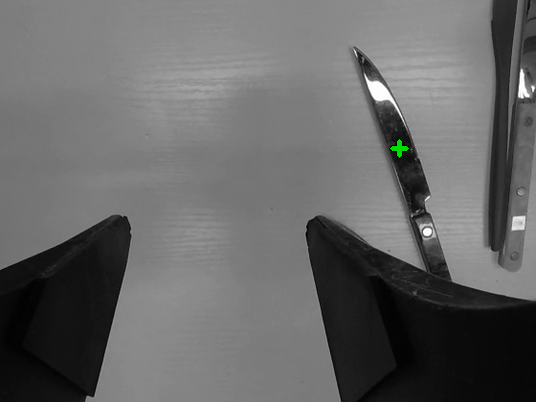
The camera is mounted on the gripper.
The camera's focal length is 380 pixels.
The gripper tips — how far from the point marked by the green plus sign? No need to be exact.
157 millimetres.
